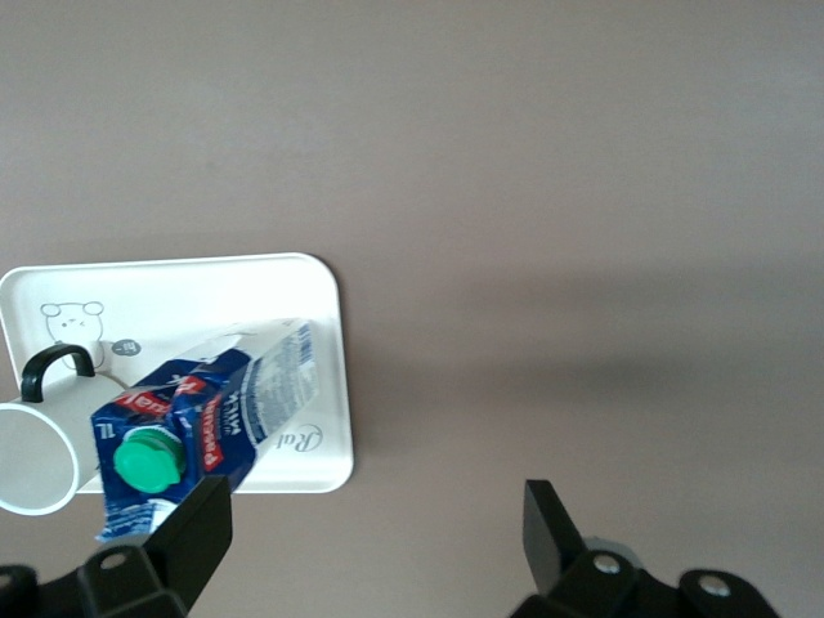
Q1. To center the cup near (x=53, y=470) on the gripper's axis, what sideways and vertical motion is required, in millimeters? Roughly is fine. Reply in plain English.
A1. Aligning the claw with the cup near (x=53, y=470) in the gripper's own frame takes 303mm to the left and 110mm down.

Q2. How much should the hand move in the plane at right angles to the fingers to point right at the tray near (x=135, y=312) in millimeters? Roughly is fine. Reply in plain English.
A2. Needs 235mm to the left and 26mm up to point at the tray.

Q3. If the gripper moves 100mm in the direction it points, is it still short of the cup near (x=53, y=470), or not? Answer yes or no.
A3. Yes

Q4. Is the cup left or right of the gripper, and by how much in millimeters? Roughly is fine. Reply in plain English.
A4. About 303mm to the left.

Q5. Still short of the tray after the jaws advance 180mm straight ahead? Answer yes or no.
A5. Yes

